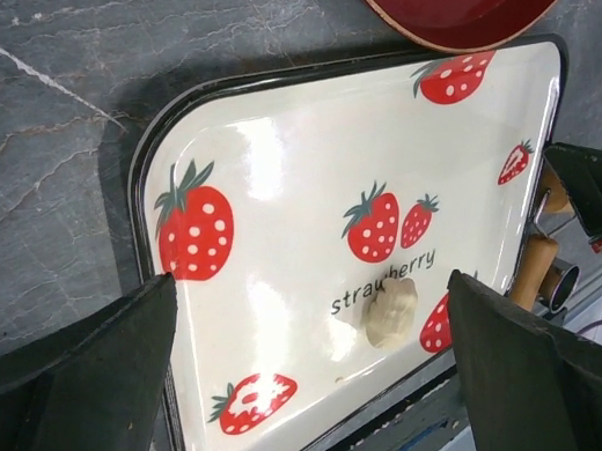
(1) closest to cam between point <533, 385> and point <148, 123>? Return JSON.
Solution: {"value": "point <533, 385>"}
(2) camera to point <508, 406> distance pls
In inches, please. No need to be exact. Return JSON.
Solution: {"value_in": 4}
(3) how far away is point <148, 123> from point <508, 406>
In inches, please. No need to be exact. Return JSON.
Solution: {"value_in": 7}
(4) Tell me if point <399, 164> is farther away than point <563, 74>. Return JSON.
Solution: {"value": false}
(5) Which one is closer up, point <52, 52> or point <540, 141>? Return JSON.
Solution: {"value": "point <52, 52>"}
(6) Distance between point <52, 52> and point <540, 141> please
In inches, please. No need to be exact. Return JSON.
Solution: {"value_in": 15}
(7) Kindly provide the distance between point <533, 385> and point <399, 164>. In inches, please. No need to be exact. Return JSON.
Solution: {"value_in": 10}
